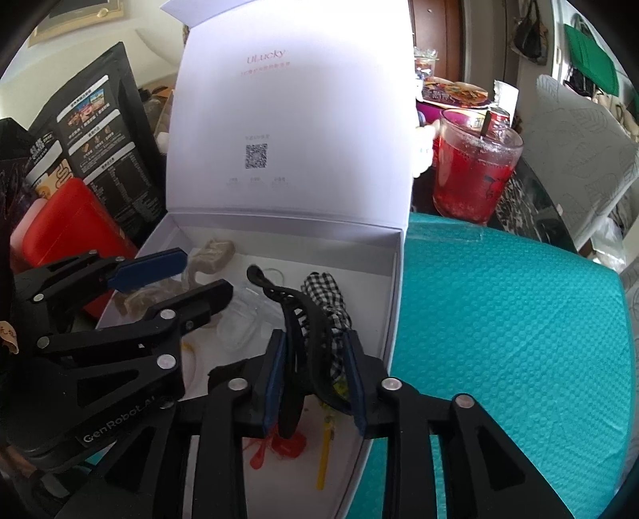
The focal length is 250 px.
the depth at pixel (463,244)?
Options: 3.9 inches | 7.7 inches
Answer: 7.7 inches
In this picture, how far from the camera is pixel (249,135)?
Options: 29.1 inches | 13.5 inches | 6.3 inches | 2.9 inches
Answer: 6.3 inches
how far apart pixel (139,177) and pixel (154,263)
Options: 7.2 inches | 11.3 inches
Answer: 7.2 inches
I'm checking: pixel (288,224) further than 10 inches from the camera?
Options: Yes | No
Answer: No
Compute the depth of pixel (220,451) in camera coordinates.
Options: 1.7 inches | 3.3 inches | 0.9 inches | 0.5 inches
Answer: 1.7 inches
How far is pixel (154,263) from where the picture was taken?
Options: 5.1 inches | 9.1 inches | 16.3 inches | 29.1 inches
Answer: 5.1 inches
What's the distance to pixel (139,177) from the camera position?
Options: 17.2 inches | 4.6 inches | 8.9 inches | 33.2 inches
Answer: 8.9 inches
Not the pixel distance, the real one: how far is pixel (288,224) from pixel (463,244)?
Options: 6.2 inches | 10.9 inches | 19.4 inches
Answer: 6.2 inches
